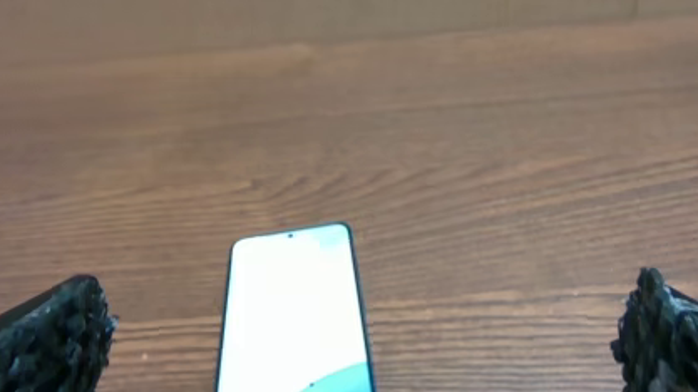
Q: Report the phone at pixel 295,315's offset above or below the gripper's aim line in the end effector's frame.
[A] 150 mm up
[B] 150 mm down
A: [B]
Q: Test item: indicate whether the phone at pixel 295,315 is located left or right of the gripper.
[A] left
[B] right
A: [A]
